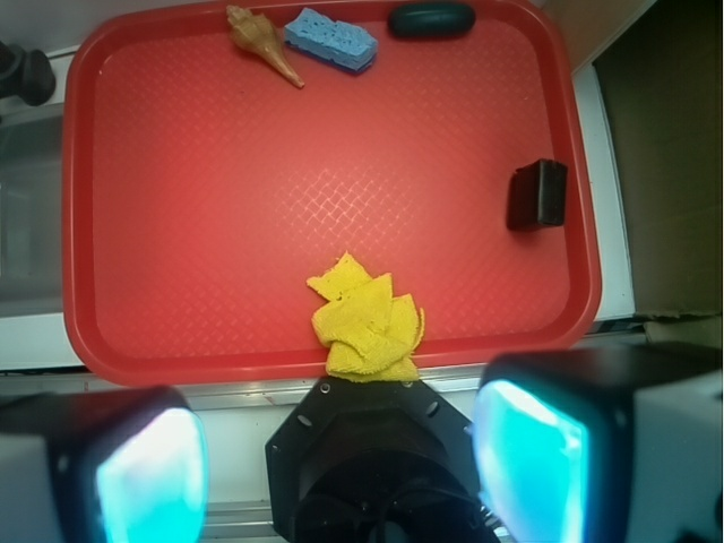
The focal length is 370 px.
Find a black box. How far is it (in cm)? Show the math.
Position in the image: (537, 196)
Endpoints: (535, 229), (539, 160)
Size in pixels = √((539 − 535)² + (229 − 160)²) = 69 px
Real size ≈ 5.3 cm
Distance = focal length × real size / size in pixels = 370 × 5.3 / 69 = 28.4 cm
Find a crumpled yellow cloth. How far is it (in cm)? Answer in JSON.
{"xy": [368, 320], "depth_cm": 25.8}
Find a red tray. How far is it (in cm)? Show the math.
Position in the image: (205, 226)
Endpoints: (63, 201), (586, 169)
Size in pixels = √((586 − 63)² + (201 − 169)²) = 524 px
Real size ≈ 42.8 cm
Distance = focal length × real size / size in pixels = 370 × 42.8 / 524 = 30.2 cm
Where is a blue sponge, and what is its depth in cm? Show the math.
Position in the image: (330, 39)
Endpoints: (289, 22), (374, 58)
Size in pixels = √((374 − 289)² + (58 − 22)²) = 92 px
Real size ≈ 7.7 cm
Distance = focal length × real size / size in pixels = 370 × 7.7 / 92 = 31.0 cm
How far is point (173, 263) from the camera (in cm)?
29.7
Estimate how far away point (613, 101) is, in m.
0.311
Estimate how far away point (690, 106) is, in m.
0.234
